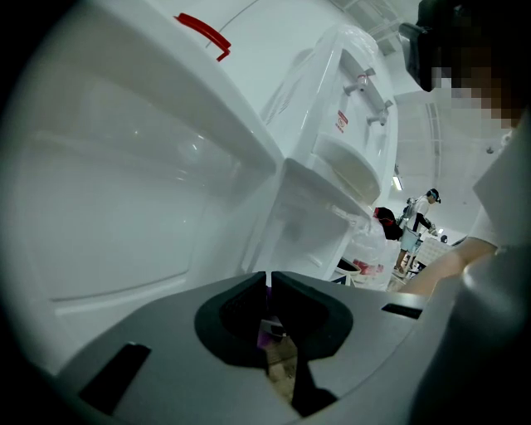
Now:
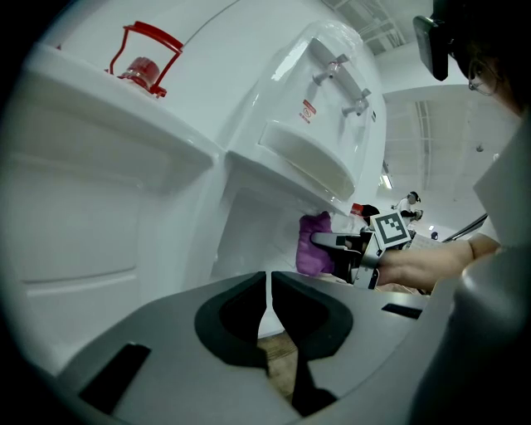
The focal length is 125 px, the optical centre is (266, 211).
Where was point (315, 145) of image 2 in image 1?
[357, 157]
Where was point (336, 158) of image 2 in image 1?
[371, 168]
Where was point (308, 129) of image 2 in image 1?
[342, 138]
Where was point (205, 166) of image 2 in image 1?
[269, 172]
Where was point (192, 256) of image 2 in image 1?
[246, 257]
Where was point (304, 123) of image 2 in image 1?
[339, 133]
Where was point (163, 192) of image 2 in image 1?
[226, 194]
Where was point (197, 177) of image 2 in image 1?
[259, 181]
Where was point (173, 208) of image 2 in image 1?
[234, 211]
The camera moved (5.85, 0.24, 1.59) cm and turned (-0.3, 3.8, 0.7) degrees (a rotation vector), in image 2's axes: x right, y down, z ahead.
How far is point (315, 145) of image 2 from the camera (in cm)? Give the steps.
Same point in image 1: (357, 157)
Lens distortion: too large to triangulate
Depth ≈ 14.0 cm
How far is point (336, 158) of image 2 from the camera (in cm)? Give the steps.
Same point in image 1: (371, 168)
Lens distortion: too large to triangulate
Depth ≈ 15.3 cm
